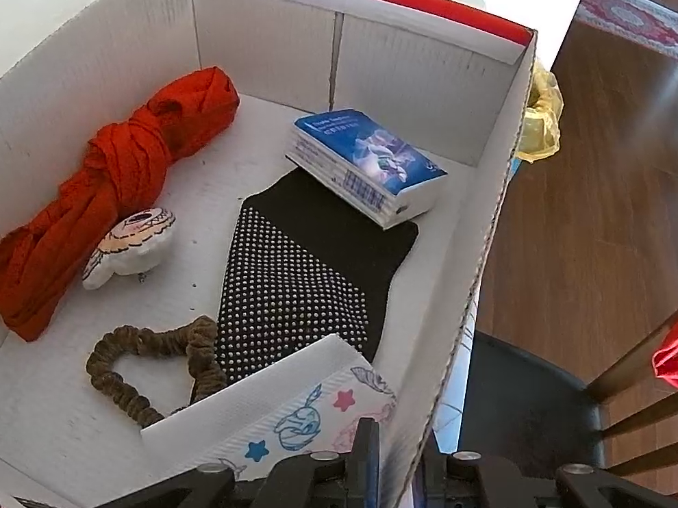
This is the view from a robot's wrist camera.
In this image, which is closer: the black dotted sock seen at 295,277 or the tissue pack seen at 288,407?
the tissue pack
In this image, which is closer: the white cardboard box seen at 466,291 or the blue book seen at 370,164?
the white cardboard box
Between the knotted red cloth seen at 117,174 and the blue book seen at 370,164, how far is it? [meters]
about 0.126 meters
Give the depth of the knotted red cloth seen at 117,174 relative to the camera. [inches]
about 8.6 inches
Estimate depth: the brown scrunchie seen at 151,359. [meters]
about 0.217 meters
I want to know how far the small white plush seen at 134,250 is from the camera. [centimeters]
about 21.0 centimeters
